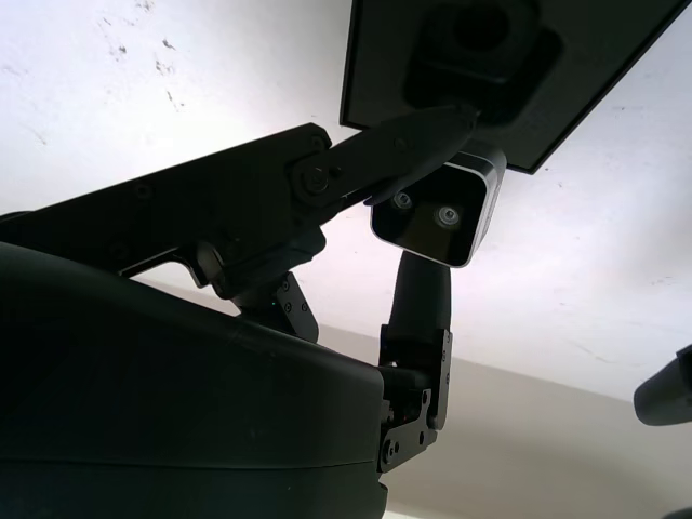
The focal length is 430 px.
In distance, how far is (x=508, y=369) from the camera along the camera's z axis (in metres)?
0.67

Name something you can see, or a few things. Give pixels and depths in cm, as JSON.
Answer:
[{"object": "box", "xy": [585, 65], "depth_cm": 13.0}]

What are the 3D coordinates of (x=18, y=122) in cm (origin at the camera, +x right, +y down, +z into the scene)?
(-25.4, -10.4, 31.8)

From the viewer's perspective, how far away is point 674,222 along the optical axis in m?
0.25

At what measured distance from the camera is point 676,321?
0.38 meters

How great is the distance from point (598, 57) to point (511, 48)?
0.03 metres

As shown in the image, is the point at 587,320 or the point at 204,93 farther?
the point at 587,320

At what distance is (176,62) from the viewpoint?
0.733 feet

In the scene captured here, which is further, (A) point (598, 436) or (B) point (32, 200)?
(A) point (598, 436)

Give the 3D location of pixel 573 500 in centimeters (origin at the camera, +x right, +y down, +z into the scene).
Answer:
(32.2, 35.2, 61.9)

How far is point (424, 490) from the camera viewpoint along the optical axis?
0.60m

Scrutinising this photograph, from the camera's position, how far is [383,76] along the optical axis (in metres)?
0.15

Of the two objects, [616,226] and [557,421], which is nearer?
[616,226]

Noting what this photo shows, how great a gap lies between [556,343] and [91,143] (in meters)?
0.51

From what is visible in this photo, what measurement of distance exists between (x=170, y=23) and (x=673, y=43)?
0.700 ft

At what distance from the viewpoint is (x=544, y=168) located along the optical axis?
0.23 metres

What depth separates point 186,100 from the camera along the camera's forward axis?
25.0 centimetres

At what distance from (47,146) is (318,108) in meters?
0.26
